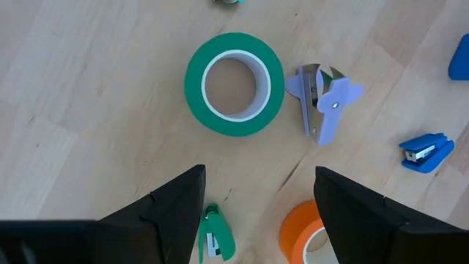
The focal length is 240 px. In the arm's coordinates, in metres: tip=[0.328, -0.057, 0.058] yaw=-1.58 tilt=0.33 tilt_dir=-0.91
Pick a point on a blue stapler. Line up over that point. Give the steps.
Blue stapler: pixel (424, 149)
Going straight down, the gripper lands at: (228, 148)
Offset right in the image ≈ 0.165 m
Offset up in the image ≈ -0.007 m
Image right, in the arm's axes = (cos(yaw), sin(yaw)) = (cos(-1.58), sin(-1.58)) = (-0.009, -1.000)
Image up, in the arm's axes = (-sin(yaw), cos(yaw)) = (1.000, -0.009)
Move = offset right × image right + offset up × image up = 0.165 × (-0.009, -1.000) + (-0.007) × (1.000, -0.009) = (-0.008, -0.165) m
New position = tip + move = (0.328, -0.057) + (-0.008, -0.165) = (0.320, -0.222) m
Distance to move = √((-0.008)² + (-0.165)²) = 0.165 m
Lined up to begin with (within 0.02 m)? 0.165 ≥ 0.02, so no
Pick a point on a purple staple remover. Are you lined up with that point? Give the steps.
Purple staple remover: pixel (322, 103)
Going straight down, the gripper lands at: (228, 148)
Offset right in the image ≈ 0.048 m
Offset up in the image ≈ 0.032 m
Image right, in the arm's axes = (cos(yaw), sin(yaw)) = (cos(-1.58), sin(-1.58)) = (-0.009, -1.000)
Image up, in the arm's axes = (-sin(yaw), cos(yaw)) = (1.000, -0.009)
Move = offset right × image right + offset up × image up = 0.048 × (-0.009, -1.000) + 0.032 × (1.000, -0.009) = (0.032, -0.048) m
New position = tip + move = (0.328, -0.057) + (0.032, -0.048) = (0.360, -0.105) m
Distance to move = √(0.032² + (-0.048)²) = 0.058 m
Lined up (within 0.02 m)? 0.058 ≥ 0.02, so no
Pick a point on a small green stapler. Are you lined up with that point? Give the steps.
Small green stapler: pixel (216, 242)
Going straight down, the gripper lands at: (228, 148)
Offset right in the image ≈ -0.011 m
Offset up in the image ≈ -0.066 m
Image right, in the arm's axes = (cos(yaw), sin(yaw)) = (cos(-1.58), sin(-1.58)) = (-0.009, -1.000)
Image up, in the arm's axes = (-sin(yaw), cos(yaw)) = (1.000, -0.009)
Move = offset right × image right + offset up × image up = -0.011 × (-0.009, -1.000) + (-0.066) × (1.000, -0.009) = (-0.066, 0.012) m
New position = tip + move = (0.328, -0.057) + (-0.066, 0.012) = (0.262, -0.045) m
Distance to move = √((-0.066)² + 0.012²) = 0.067 m
Lined up (within 0.02 m)? 0.067 ≥ 0.02, so no
